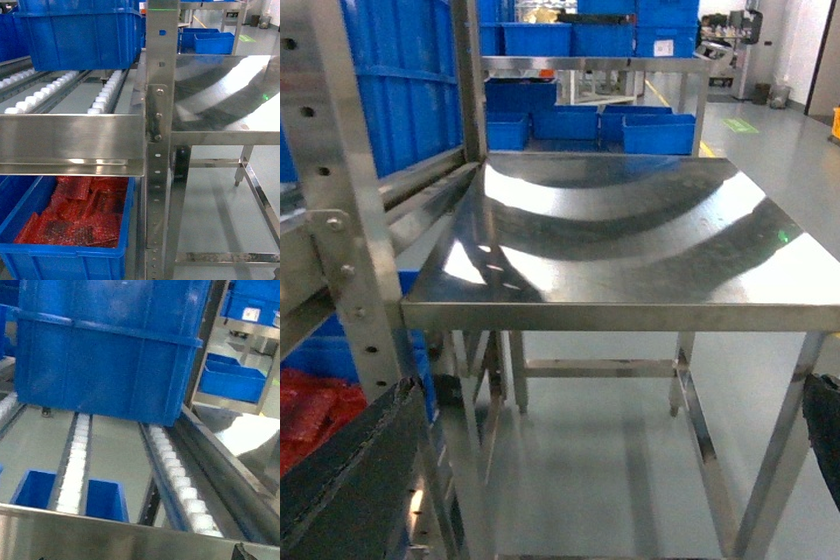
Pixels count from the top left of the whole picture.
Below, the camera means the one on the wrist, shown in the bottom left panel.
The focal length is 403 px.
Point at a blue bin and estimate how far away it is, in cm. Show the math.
Position in the image: (113, 334)
Edges: (19, 307), (196, 334)
Size in the image = √((196 − 19)² + (334 − 307)²) = 179 px
Actual size ≈ 31.5 cm
Distance = focal length × actual size / size in the image = 403 × 31.5 / 179 = 70.9 cm
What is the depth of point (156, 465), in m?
0.628
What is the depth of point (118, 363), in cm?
73.7
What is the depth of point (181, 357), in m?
0.732
